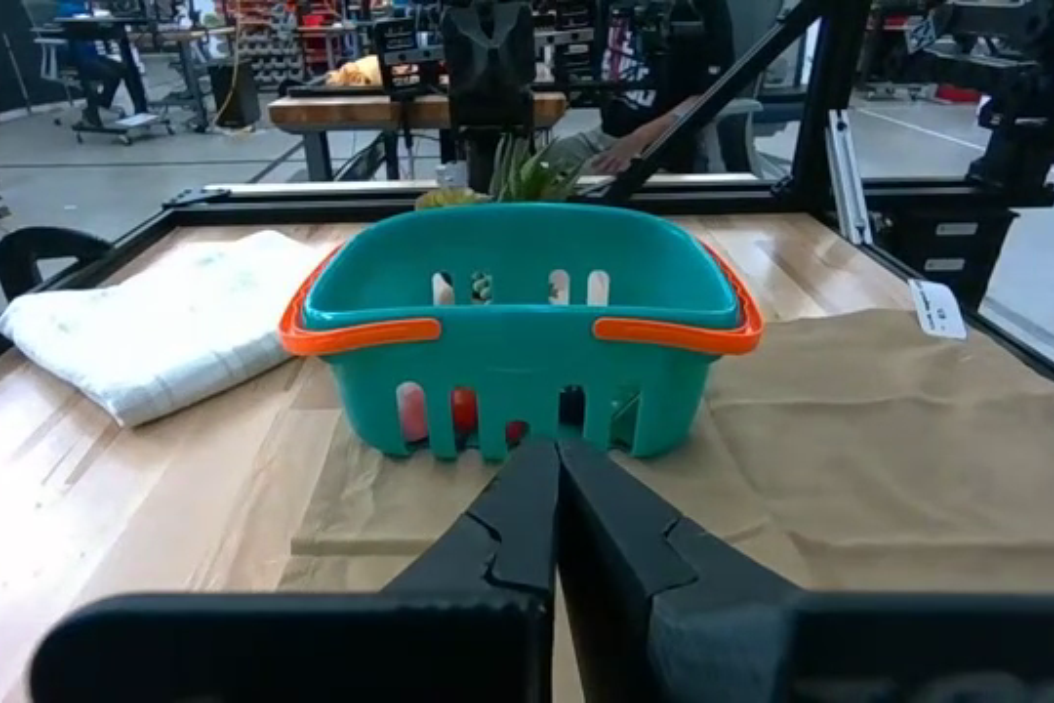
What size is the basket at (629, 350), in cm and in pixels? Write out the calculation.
Physical size ≈ 22.1 cm
Edge pixels: (282, 337), (762, 325)
Size in the image = √((762 - 282)² + (337 - 325)²) = 480 px
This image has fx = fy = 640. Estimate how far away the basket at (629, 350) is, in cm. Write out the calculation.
Distance from the camera = focal length × physical size / size in the image = 640 × 22.1 / 480 = 29.5 cm
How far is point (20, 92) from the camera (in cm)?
446.3
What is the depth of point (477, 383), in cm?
29.9
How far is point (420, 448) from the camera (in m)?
0.34
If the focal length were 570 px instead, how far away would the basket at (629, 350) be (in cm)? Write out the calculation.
Distance from the camera = focal length × physical size / size in the image = 570 × 22.1 / 480 = 26.2 cm
